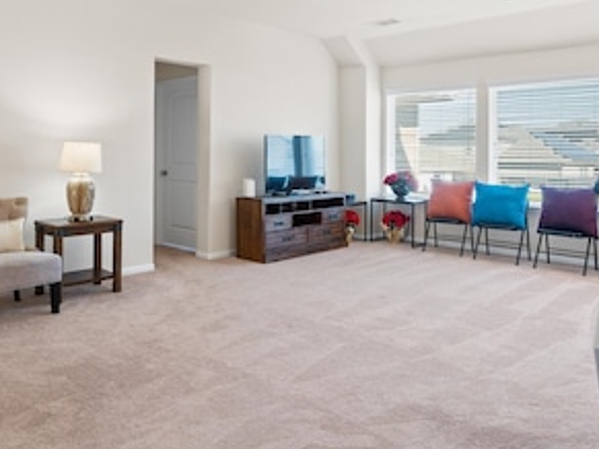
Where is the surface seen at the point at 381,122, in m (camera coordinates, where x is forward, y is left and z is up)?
(8.23, -1.11, 1.48)

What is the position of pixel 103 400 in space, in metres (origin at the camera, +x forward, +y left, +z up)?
(2.75, 0.96, -0.85)

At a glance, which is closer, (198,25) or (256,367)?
(256,367)

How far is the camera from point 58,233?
413 cm

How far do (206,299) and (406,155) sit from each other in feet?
14.8

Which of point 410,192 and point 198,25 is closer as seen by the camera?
point 198,25

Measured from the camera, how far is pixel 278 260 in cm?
628

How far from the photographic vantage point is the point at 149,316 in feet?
13.4

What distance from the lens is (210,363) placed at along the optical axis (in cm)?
331

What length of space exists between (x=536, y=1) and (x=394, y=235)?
3237mm

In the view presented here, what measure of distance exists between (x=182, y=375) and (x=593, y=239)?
5.00 metres

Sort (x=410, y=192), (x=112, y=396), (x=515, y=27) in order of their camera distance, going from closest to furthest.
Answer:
(x=112, y=396)
(x=515, y=27)
(x=410, y=192)

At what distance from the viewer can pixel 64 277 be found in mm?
4609

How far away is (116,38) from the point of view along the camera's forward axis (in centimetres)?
489

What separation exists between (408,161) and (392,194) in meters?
0.54

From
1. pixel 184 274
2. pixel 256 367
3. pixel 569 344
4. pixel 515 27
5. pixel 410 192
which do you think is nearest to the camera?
pixel 256 367

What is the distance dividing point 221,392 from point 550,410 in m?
1.55

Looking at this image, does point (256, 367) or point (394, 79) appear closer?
point (256, 367)

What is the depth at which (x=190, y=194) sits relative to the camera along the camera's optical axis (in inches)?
266

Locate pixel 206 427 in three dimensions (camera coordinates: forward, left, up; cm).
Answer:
(261, 43, -88)

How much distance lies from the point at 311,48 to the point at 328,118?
3.29 ft

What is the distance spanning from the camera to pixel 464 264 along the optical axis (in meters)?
6.60

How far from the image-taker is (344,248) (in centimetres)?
722
